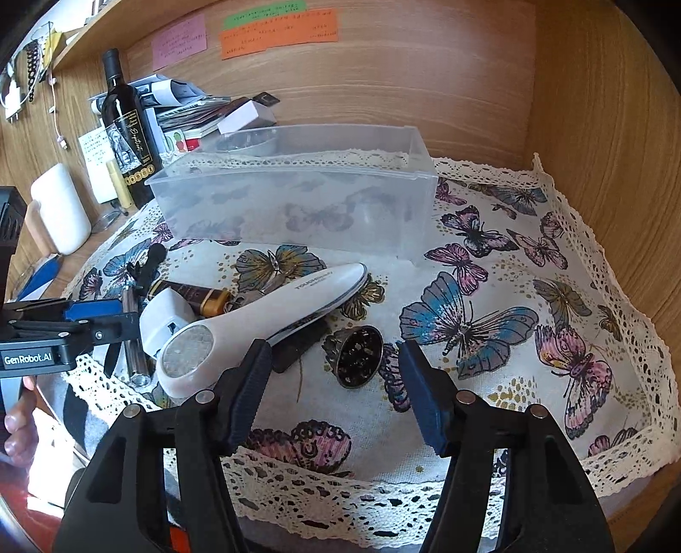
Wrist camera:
Query: Judge whether the spot at (x=516, y=269) lies more than 12 centimeters away from the camera. Yes or no?
Result: Yes
Query: Need depth of the spot at (x=521, y=318) from the camera. (in cm)
Result: 13.5
Query: Depth to the spot at (x=497, y=433), please. (in cm)
Result: 5.4
Query: Find the distance between the spot at (x=516, y=269) and the spot at (x=284, y=446). (in cm)
Result: 21.9
Query: Compare the depth of the spot at (x=529, y=317) and the spot at (x=284, y=446); which is closer to the camera?
Result: spot at (x=284, y=446)
